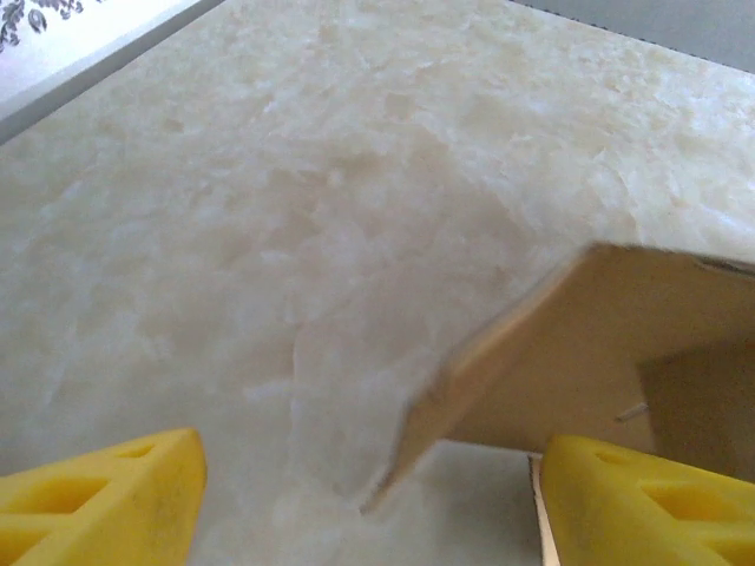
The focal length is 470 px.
- Find the gripper displacement, left-right and up-down in the camera view, that aligns it with the cardboard seen at (628, 350).
- The in-plane displacement between the gripper axis and the cardboard seen at (628, 350) amounts to 6.7 centimeters right and 0.4 centimeters up.
- If the hand keeps moving straight where it points, how far until the fingertips are level with the cardboard seen at (628, 350)?
- Along where the gripper points, the separation between its tips and the cardboard seen at (628, 350) is 3.3 centimeters.
